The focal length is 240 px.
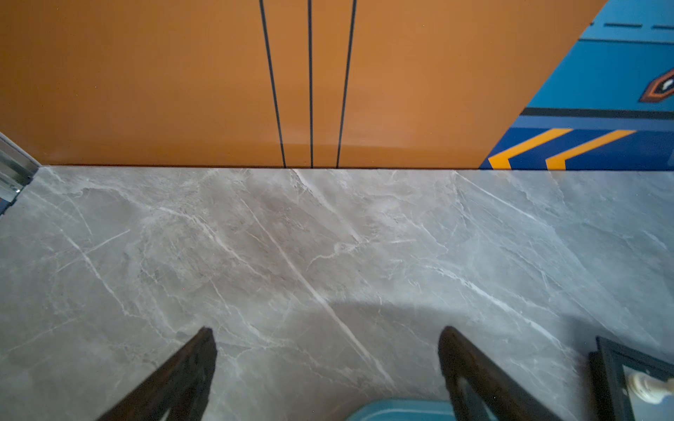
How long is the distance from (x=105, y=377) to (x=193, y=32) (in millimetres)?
270

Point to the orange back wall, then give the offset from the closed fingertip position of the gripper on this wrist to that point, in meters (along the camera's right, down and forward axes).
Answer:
[146, 73], offset (-0.172, -0.169, 0.130)

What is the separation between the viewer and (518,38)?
20.9cm

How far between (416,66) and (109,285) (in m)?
0.35

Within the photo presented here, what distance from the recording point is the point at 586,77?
0.783ft

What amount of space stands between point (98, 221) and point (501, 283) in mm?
426

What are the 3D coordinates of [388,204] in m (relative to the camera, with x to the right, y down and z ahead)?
(0.072, -0.002, 0.282)

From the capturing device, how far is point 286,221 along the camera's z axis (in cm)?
26.4

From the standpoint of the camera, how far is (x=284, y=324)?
21.0cm

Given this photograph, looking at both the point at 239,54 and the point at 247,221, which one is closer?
the point at 239,54

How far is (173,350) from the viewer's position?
0.20 m

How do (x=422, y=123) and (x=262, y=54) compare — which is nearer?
(x=262, y=54)

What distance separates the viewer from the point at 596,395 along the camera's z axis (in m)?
0.19

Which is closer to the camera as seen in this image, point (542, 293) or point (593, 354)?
point (593, 354)

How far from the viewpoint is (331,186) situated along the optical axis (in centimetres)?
29.2

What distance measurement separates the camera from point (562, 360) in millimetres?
205

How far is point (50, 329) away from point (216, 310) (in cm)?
13.5

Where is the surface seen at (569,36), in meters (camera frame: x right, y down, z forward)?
(0.213, -0.140, 0.208)
